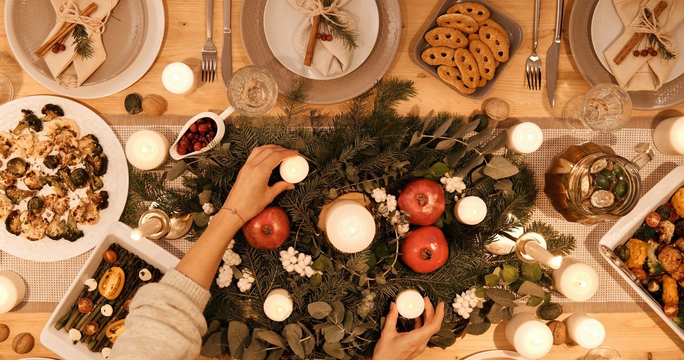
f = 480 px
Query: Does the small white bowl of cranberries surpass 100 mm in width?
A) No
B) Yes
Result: A
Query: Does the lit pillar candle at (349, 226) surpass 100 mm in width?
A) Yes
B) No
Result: B
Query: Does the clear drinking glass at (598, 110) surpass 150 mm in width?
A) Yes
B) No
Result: B
